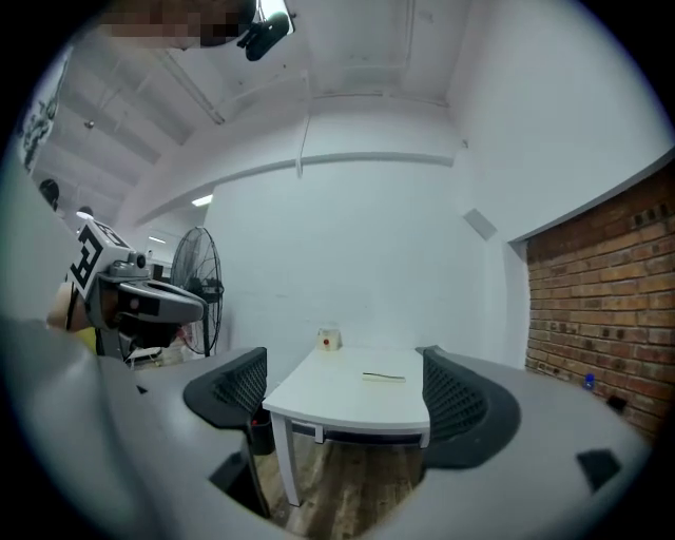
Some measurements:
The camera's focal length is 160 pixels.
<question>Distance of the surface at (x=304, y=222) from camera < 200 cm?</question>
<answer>yes</answer>
